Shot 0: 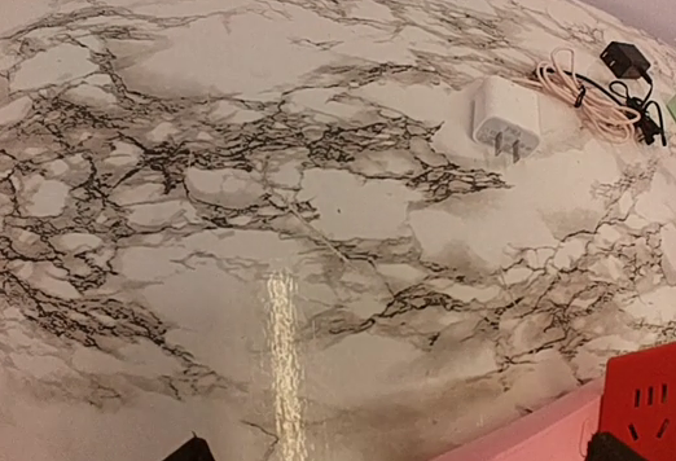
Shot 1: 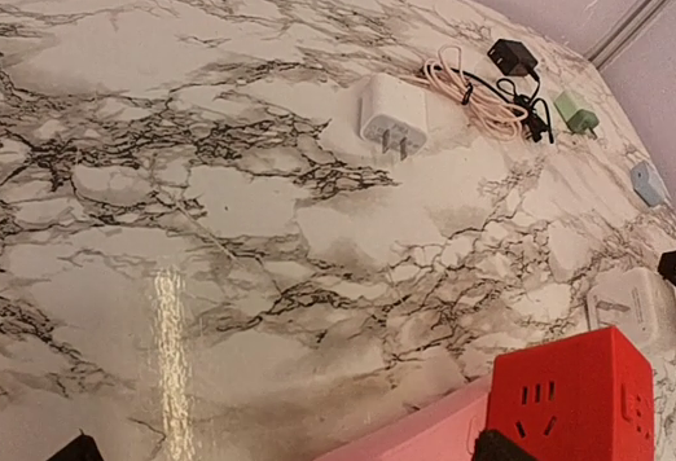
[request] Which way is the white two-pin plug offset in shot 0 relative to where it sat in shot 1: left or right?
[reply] right
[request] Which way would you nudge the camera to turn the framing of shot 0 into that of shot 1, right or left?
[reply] right
